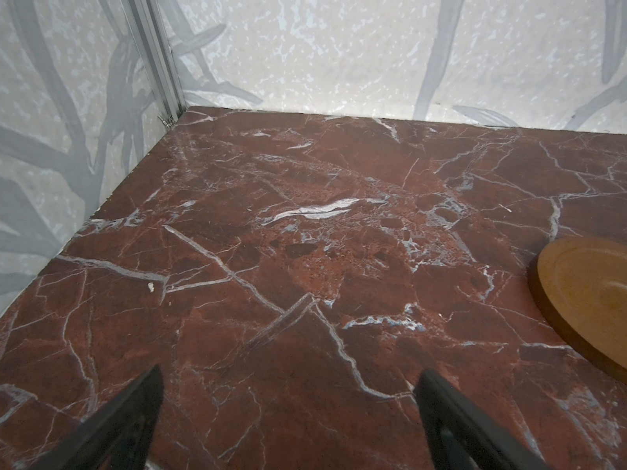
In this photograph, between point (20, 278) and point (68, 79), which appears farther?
point (68, 79)

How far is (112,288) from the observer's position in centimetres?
19.3

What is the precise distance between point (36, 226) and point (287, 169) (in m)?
0.268

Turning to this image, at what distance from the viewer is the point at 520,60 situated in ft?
1.189

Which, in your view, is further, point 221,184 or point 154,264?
point 221,184

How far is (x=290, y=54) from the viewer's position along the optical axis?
0.373 meters

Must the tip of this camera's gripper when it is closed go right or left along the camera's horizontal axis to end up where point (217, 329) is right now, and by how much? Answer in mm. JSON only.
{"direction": "left", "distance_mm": 58}

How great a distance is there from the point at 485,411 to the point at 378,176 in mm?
207

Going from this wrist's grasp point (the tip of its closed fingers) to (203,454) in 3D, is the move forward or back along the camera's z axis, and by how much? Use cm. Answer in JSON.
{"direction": "forward", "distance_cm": 4.3}

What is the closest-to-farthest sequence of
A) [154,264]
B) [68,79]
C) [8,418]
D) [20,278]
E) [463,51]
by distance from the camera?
1. [8,418]
2. [154,264]
3. [20,278]
4. [68,79]
5. [463,51]

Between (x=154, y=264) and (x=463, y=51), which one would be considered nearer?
(x=154, y=264)

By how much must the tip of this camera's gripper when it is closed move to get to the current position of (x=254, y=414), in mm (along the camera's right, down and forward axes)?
(-25, 46, 56)

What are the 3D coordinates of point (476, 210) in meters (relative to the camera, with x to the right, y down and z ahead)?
(0.153, -0.022, 0.269)

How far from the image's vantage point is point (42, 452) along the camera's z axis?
13.0cm

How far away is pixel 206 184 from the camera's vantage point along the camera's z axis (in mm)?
278

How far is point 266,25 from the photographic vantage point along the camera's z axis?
0.352 metres

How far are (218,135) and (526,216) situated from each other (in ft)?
1.147

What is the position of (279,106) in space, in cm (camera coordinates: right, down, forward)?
(-5.8, -19.4, 42.3)

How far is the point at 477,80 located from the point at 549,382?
14.05 inches

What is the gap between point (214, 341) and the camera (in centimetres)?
17.4

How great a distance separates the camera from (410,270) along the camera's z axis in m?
0.219

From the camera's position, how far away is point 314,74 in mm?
388

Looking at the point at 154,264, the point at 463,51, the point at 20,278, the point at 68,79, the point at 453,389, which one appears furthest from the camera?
the point at 463,51

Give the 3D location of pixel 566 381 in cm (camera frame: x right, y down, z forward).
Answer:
(14.8, 8.1, 17.3)

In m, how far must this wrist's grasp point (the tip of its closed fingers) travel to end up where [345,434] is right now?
0.080

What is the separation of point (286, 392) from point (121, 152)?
37.0 centimetres

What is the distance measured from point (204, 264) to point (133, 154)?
269 millimetres
